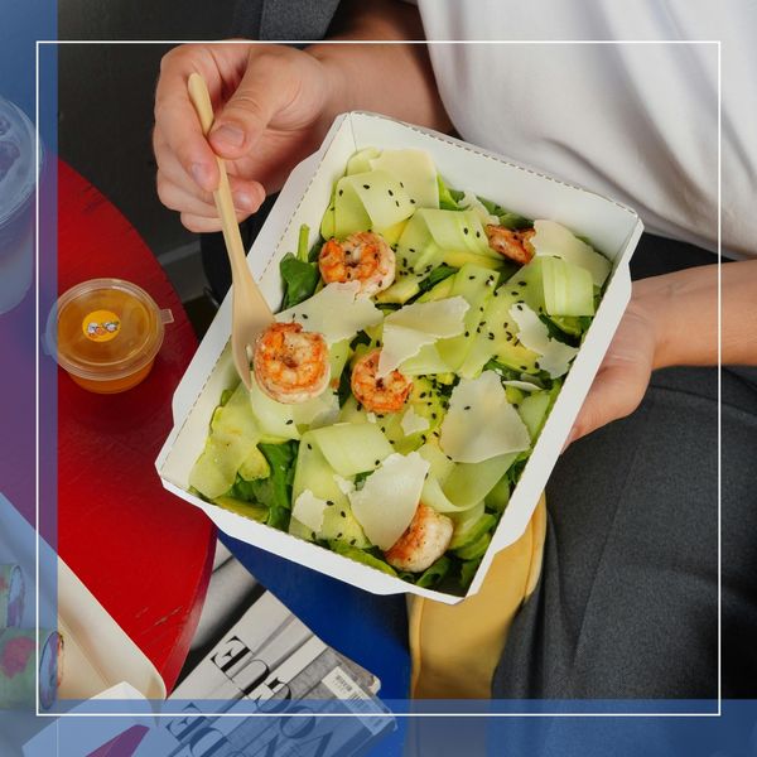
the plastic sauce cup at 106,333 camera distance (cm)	82
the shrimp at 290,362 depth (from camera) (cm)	71
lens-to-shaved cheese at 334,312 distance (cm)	75
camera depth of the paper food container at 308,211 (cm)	78
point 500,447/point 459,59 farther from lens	point 459,59
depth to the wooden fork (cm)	74
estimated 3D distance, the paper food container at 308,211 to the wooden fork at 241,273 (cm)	6
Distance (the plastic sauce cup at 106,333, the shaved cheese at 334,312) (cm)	14
